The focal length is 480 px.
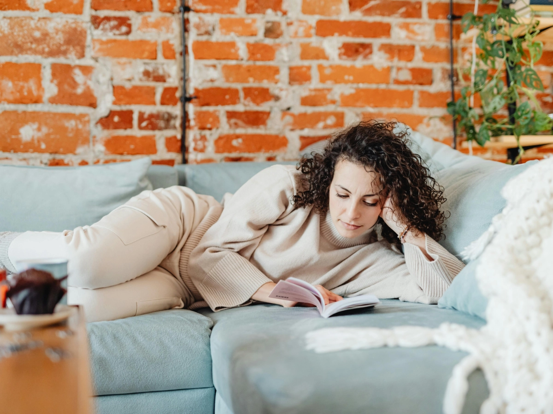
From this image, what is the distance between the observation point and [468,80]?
217cm

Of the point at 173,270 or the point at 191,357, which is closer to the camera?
the point at 191,357

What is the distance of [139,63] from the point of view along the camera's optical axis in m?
1.92

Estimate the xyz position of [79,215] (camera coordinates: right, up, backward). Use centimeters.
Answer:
(-63, -3, -152)

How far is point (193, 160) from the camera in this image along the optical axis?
200 cm

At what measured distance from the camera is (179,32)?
1.96 metres

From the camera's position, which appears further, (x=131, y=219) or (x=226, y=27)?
(x=226, y=27)

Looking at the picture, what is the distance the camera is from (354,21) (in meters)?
2.06

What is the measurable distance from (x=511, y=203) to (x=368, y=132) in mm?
516

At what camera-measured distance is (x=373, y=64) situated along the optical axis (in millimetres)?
2082

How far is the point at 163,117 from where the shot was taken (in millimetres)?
1962

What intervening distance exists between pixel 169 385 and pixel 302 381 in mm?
479

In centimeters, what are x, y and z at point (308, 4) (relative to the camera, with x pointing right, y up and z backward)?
(14, 86, -203)

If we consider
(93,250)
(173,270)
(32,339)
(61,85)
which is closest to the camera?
(32,339)

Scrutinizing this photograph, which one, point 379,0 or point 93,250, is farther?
point 379,0

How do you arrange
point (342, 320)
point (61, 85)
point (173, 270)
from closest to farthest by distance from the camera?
1. point (342, 320)
2. point (173, 270)
3. point (61, 85)

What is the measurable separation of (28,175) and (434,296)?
1.31m

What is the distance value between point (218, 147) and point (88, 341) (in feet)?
3.65

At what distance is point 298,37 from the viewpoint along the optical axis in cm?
203

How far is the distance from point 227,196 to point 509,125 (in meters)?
1.23

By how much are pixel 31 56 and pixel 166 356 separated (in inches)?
54.7

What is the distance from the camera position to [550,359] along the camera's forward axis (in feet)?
2.35

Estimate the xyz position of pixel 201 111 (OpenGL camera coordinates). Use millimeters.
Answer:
(-310, 398, -1973)
